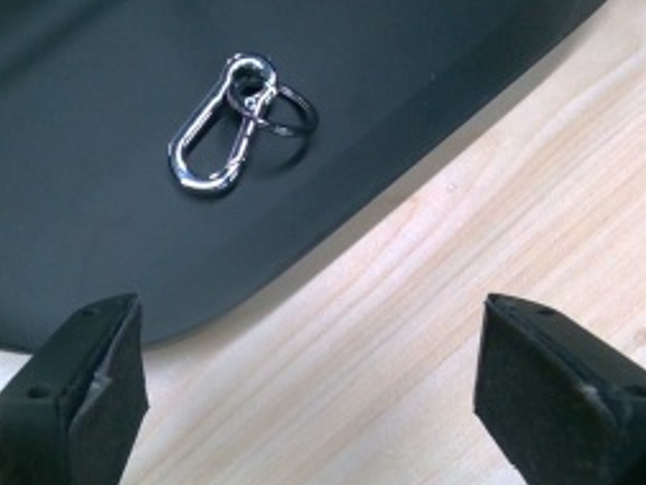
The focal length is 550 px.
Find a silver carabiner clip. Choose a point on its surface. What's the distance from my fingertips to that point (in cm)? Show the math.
Where the fingertips would meet: pixel (308, 328), depth ≈ 11.2 cm
Silver carabiner clip: pixel (248, 67), depth ≈ 18.5 cm
Ahead = object depth - fingertip depth = 18.5 - 11.2 = 7.3 cm
Right of the fingertips ≈ -1.3 cm
Down from the fingertips ≈ -8.3 cm
Distance = √(ahead² + right² + down²) = √(7.3² + (-1.3)² + (-8.3)²) = 11.1 cm
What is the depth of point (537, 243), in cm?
19.2
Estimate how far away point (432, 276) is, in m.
0.18
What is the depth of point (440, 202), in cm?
19.0
